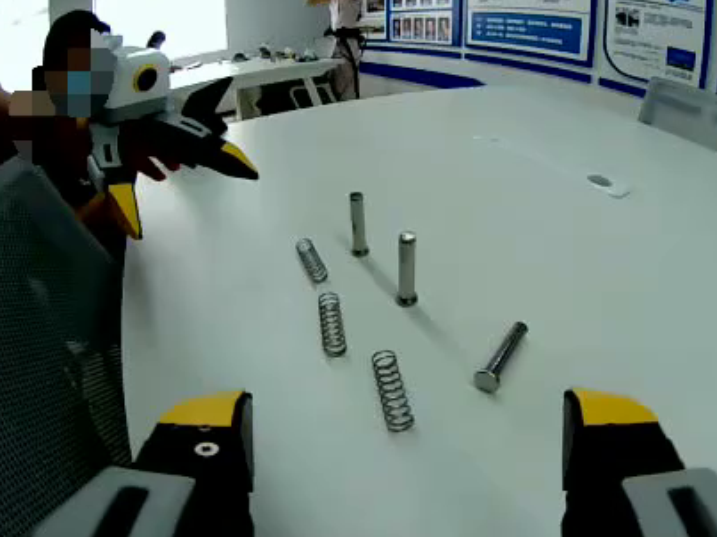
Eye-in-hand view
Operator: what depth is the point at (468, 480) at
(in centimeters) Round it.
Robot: Close to 17 centimeters.
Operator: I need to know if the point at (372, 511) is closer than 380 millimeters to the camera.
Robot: yes
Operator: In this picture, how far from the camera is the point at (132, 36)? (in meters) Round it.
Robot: 3.02 meters from the camera.
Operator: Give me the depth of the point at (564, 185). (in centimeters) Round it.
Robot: Approximately 45 centimeters.
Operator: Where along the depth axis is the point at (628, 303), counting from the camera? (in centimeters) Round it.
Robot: About 26 centimeters.
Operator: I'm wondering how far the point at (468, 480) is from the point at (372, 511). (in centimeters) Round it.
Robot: About 5 centimeters apart.
